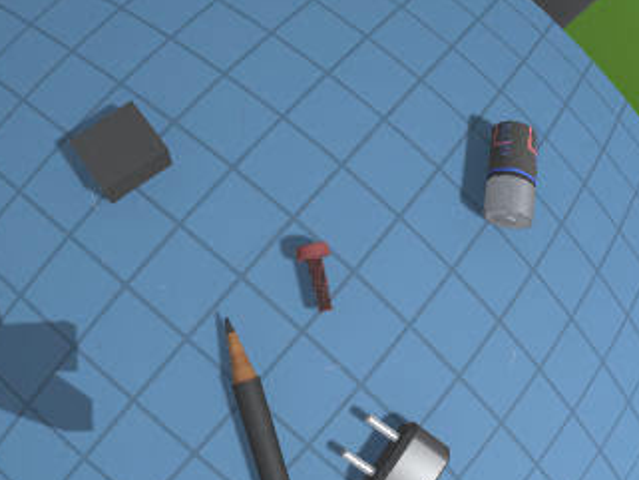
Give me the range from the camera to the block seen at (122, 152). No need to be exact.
~8 in
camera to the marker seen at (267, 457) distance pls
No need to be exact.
~7 in
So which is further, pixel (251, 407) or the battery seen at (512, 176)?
The battery seen at (512, 176)
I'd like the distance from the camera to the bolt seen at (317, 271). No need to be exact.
~8 in
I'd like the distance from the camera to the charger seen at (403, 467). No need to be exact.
~8 in
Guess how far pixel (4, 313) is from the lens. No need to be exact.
~7 in
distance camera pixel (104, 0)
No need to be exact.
~9 in
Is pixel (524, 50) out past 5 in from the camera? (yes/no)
Yes
